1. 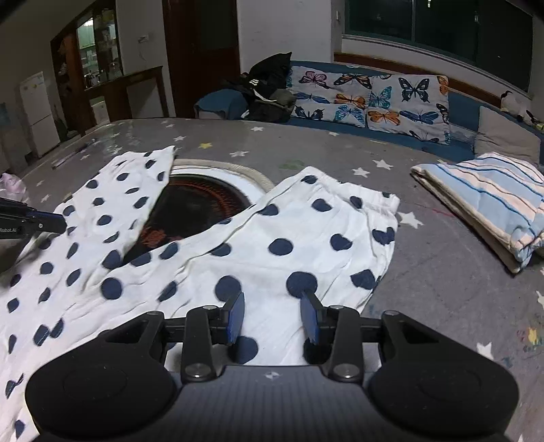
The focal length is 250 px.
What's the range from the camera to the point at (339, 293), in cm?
Measured from the camera, the point at (339, 293) is 16.3 cm away.
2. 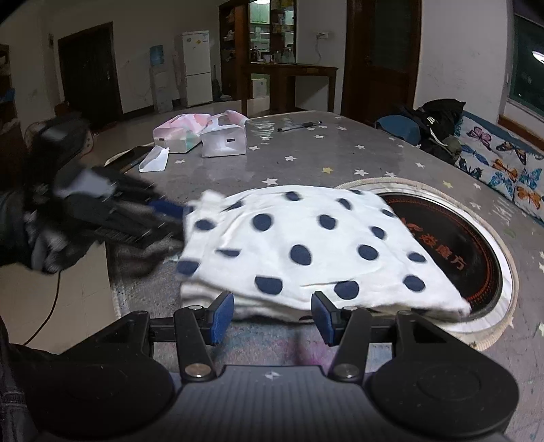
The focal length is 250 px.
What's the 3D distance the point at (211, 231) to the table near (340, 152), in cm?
The point at (211, 231) and the table near (340, 152) sit about 35.9 cm from each other.
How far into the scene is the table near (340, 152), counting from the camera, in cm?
The z-distance from the camera to the table near (340, 152) is 48.3 cm.
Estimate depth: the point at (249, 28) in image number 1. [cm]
The distance from the camera to the point at (249, 28) in image number 1 comes out to 157.5 cm.
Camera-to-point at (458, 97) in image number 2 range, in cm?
The camera depth at the point at (458, 97) in image number 2 is 140.4 cm.
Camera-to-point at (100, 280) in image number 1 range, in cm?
Relative to the camera, the point at (100, 280) in image number 1 sits at a depth of 17.2 cm.
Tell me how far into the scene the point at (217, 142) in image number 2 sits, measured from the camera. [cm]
In camera coordinates, the point at (217, 142) in image number 2 has a depth of 44.5 cm.
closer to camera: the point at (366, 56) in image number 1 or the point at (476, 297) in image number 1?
The nearer to the camera, of the point at (366, 56) in image number 1 and the point at (476, 297) in image number 1, is the point at (476, 297) in image number 1.
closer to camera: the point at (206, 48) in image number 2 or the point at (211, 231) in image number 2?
The nearer to the camera, of the point at (206, 48) in image number 2 and the point at (211, 231) in image number 2, is the point at (211, 231) in image number 2.
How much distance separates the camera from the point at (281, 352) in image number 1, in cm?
From where the picture was taken, the point at (281, 352) in image number 1 is about 12.6 cm away.
